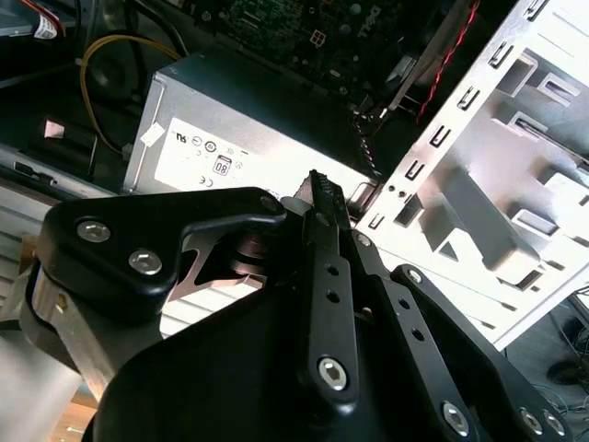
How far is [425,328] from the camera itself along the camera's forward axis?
3.46 inches

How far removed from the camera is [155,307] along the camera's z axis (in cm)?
7.4

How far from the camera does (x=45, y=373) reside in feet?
1.254

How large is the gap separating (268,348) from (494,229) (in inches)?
10.52

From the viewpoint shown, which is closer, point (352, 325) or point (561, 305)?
point (352, 325)

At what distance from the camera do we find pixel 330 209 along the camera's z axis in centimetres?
13.6

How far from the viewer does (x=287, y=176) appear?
218 millimetres

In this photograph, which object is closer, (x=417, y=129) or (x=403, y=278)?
(x=403, y=278)

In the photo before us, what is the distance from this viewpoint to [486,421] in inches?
3.25

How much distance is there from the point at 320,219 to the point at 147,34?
11.25 inches

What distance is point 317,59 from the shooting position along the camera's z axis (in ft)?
1.029

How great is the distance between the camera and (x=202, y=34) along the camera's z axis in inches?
12.41

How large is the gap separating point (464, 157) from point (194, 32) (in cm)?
28.1

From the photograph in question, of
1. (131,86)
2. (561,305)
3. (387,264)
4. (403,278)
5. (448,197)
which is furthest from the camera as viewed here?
(561,305)

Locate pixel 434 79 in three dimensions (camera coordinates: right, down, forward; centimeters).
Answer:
(7.0, -6.9, 18.0)

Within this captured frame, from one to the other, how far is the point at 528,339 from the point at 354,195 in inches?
73.28

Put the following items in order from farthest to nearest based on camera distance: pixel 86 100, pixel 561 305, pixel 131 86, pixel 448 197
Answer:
pixel 561 305 > pixel 448 197 > pixel 131 86 > pixel 86 100

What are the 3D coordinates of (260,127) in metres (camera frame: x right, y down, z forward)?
(-0.018, -0.050, 0.203)

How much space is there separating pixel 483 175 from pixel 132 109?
35.8 centimetres

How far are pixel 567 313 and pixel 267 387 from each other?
1950mm

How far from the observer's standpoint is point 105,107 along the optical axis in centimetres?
34.7

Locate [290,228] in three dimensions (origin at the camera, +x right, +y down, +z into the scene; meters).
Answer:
(-0.001, 0.004, 0.120)

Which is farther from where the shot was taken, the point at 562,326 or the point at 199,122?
the point at 562,326
